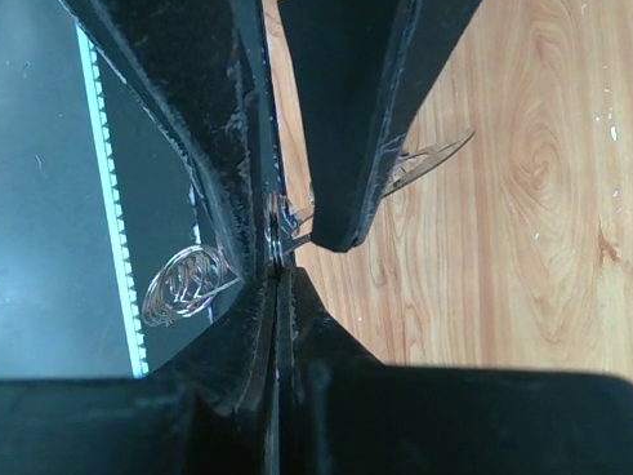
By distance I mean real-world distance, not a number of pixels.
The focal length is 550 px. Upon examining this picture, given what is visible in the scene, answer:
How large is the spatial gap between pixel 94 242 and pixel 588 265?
33.9 cm

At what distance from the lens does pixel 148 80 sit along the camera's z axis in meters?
0.063

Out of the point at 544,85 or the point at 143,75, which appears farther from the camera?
the point at 544,85

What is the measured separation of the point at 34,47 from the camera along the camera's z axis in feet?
1.218

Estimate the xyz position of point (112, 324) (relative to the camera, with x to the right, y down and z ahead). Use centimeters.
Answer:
(-15.2, 6.5, 40.4)

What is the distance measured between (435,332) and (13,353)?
0.318m

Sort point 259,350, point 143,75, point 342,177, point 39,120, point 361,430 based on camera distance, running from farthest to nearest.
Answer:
point 39,120 > point 342,177 > point 259,350 > point 143,75 > point 361,430

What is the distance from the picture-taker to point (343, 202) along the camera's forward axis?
0.115 m

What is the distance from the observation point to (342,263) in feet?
1.264

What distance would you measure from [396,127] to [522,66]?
29.8 cm

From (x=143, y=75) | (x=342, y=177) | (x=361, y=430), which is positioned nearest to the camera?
(x=361, y=430)

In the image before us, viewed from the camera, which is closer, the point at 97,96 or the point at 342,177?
the point at 342,177

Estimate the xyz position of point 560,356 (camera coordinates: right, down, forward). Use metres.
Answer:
(0.162, 0.079, 0.385)

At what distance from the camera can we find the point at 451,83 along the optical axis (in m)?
0.358

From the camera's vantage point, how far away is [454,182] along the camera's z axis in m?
0.369

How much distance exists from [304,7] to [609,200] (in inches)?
12.68

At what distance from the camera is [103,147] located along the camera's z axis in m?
0.381

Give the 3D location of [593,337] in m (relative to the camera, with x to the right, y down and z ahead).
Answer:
(0.182, 0.065, 0.381)

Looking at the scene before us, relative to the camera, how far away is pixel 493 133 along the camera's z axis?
362mm

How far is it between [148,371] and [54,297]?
3.55 inches

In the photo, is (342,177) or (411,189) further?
(411,189)

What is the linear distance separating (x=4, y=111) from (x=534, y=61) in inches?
14.37

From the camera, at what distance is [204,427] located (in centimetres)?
4.4
